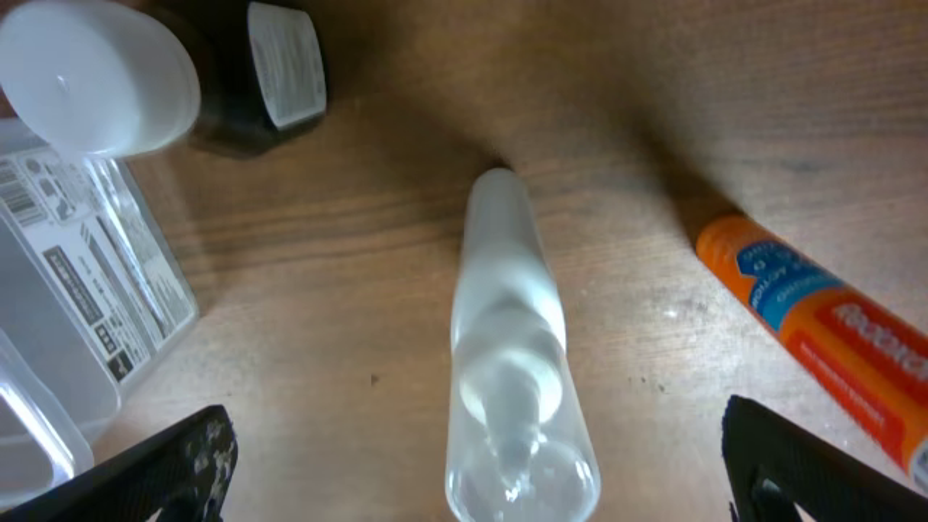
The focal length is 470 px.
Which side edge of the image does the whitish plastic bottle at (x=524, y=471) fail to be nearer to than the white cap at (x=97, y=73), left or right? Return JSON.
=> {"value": "left"}
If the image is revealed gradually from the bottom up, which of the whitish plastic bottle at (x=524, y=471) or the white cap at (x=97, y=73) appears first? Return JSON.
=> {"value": "the whitish plastic bottle"}
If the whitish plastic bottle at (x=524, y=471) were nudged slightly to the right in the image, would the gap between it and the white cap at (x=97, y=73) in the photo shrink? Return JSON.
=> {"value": "no"}
